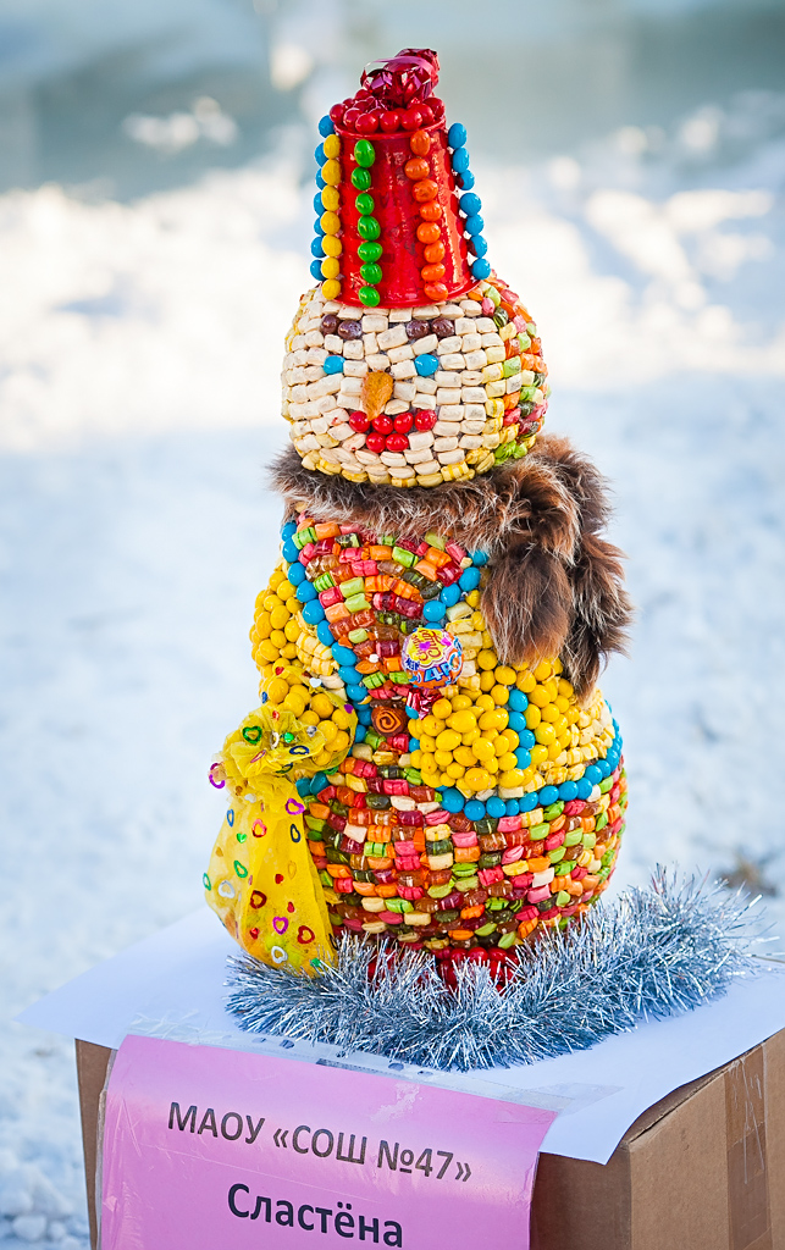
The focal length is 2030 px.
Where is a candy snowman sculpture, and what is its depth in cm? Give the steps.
Position in the image: (423, 586)
Opposite edges: (410, 49), (448, 974)
Apparent size = sqrt((448 - 410)**2 + (974 - 49)**2) = 926 px
Actual size ~ 62.8 cm
Distance from the camera = focal length * actual size / apparent size = 2030 * 62.8 / 926 = 137.7 cm
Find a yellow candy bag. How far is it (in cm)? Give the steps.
Position in the image: (269, 841)
Opposite edges: (264, 707), (274, 964)
Apparent size = sqrt((274 - 264)**2 + (964 - 707)**2) = 257 px
Actual size ~ 17.7 cm
Distance from the camera = focal length * actual size / apparent size = 2030 * 17.7 / 257 = 139.8 cm
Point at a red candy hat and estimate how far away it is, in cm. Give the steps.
Position in the image: (397, 193)
Opposite edges: (391, 60), (399, 305)
Apparent size = sqrt((399 - 391)**2 + (305 - 60)**2) = 245 px
Actual size ~ 16.1 cm
Distance from the camera = focal length * actual size / apparent size = 2030 * 16.1 / 245 = 133.4 cm
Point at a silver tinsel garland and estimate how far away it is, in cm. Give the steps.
Position in the image: (539, 993)
Opposite edges: (243, 1027), (761, 936)
Apparent size = sqrt((761 - 243)**2 + (1027 - 936)**2) = 526 px
Actual size ~ 36.1 cm
Distance from the camera = focal length * actual size / apparent size = 2030 * 36.1 / 526 = 139.3 cm
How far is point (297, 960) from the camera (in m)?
1.40
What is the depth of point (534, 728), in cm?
138.3
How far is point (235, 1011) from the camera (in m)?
1.43
